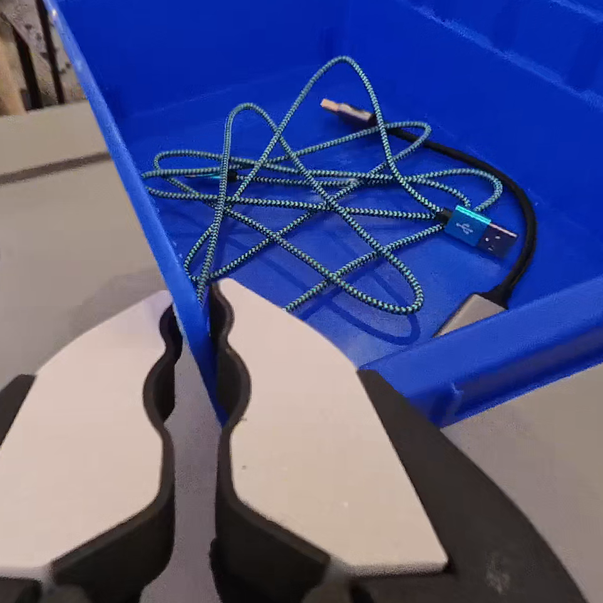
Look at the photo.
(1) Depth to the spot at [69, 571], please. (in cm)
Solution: Maybe 5.6 centimeters.
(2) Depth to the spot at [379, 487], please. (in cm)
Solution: Maybe 7.5 centimeters.
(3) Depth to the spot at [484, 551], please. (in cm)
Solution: Maybe 6.9 centimeters.
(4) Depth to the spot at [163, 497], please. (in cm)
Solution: Maybe 6.7 centimeters.
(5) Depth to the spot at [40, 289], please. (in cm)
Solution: Maybe 34.8 centimeters.
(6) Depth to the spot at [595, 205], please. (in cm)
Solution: Maybe 25.4 centimeters.
